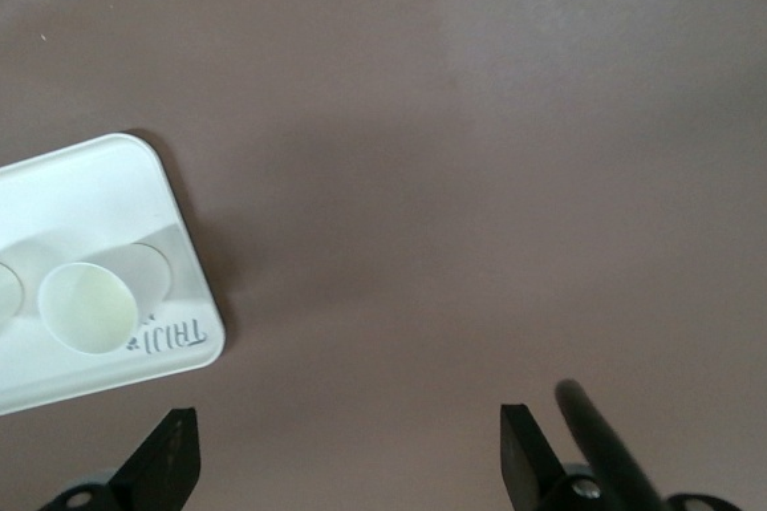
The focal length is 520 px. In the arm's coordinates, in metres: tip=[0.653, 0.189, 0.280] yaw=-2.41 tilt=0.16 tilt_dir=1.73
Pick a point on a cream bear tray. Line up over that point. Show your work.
Cream bear tray: at (94, 197)
Spot straight below the gripper: (394, 215)
Gap right in the image ≈ -0.261 m
Gap up in the image ≈ 0.016 m
Image right, in the arm's axes = (cos(yaw), sin(yaw)) = (cos(-2.41), sin(-2.41)) = (-0.744, -0.668)
Image up, in the arm's axes = (-sin(yaw), cos(yaw)) = (0.668, -0.744)
Move = gap right · image right + gap up · image up = -0.261 · (-0.744, -0.668) + 0.016 · (0.668, -0.744) = (0.205, 0.162) m
Goal = tip + move = (0.653, 0.189) + (0.205, 0.162) = (0.858, 0.351) m
Length of the move = √(0.205² + 0.162²) = 0.261 m
Lined up to begin with (within 0.02 m)? 0.261 ≥ 0.02, so no
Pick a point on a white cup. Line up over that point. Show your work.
White cup: at (82, 317)
Spot straight below the gripper: (394, 215)
Gap right in the image ≈ -0.242 m
Gap up in the image ≈ -0.069 m
Image right, in the arm's axes = (cos(yaw), sin(yaw)) = (cos(-2.41), sin(-2.41)) = (-0.744, -0.668)
Image up, in the arm's axes = (-sin(yaw), cos(yaw)) = (0.668, -0.744)
Move = gap right · image right + gap up · image up = -0.242 · (-0.744, -0.668) + (-0.069) · (0.668, -0.744) = (0.134, 0.213) m
Goal = tip + move = (0.653, 0.189) + (0.134, 0.213) = (0.787, 0.402) m
Length of the move = √(0.134² + 0.213²) = 0.252 m
Lined up to begin with (within 0.02 m)? 0.252 ≥ 0.02, so no
